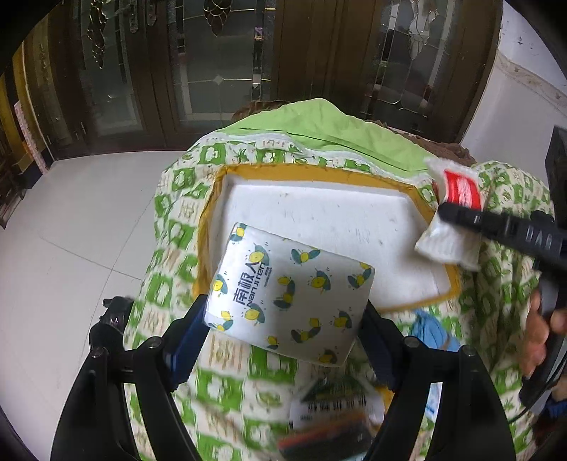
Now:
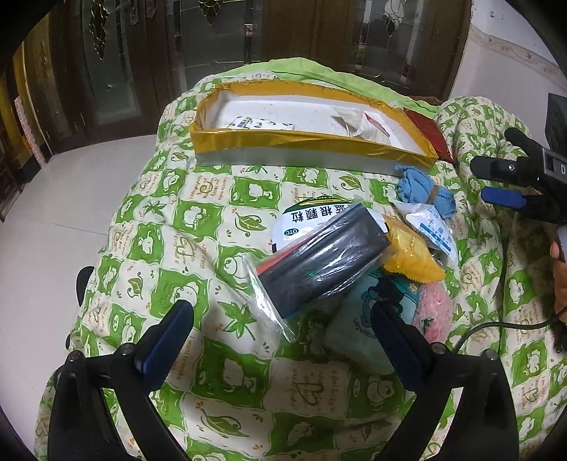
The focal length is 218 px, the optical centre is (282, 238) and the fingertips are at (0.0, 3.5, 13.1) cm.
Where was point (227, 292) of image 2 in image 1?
[256, 457]
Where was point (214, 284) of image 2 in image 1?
[246, 453]
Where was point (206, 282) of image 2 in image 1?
[240, 450]
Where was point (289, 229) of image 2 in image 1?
[304, 416]
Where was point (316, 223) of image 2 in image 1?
[328, 417]
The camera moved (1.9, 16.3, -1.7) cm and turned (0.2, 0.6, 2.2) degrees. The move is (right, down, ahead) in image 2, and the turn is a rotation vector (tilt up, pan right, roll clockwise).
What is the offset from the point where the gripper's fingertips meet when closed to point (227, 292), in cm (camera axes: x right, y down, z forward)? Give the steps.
Match in image 1: (256, 457)
Lens distortion: too large to triangulate
Estimated depth ≈ 13.9 cm
Right of the camera ≈ -3.7 cm
Down from the camera ≈ 3.6 cm
Offset = (right, down, depth) − fingertips = (-3.7, 3.6, 13.9) − (0.0, 3.5, 13.1) = (-3.7, 0.1, 0.8) cm
Would closing now pinch that exact spot? maybe
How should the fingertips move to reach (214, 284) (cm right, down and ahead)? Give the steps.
Match in image 1: (246, 453)
Lens distortion: too large to triangulate
Estimated depth ≈ 14.0 cm
Right of the camera ≈ -4.6 cm
Down from the camera ≈ 3.1 cm
Offset = (right, down, depth) − fingertips = (-4.6, 3.1, 14.0) − (0.0, 3.5, 13.1) = (-4.6, -0.4, 0.9) cm
Would closing now pinch that exact spot? maybe
